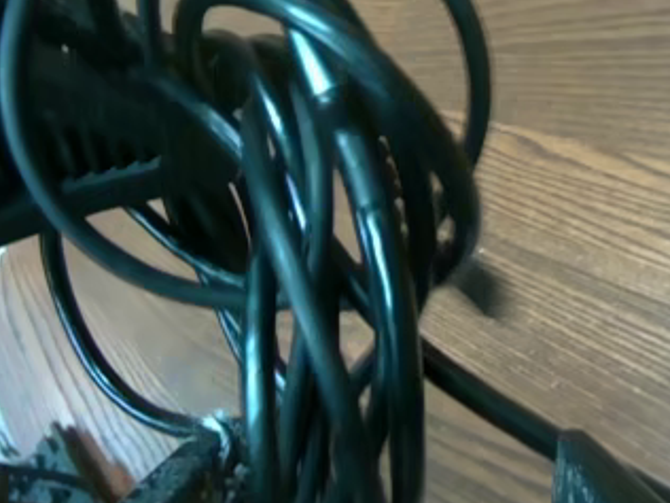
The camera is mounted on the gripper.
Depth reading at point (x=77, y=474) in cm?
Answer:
54.1 centimeters
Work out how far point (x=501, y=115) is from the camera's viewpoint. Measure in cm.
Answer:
44.7 centimeters
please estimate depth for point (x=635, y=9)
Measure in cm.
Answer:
40.9 centimeters
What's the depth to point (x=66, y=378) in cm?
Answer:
67.3 centimeters
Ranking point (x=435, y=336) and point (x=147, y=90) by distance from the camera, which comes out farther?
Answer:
Point (x=435, y=336)
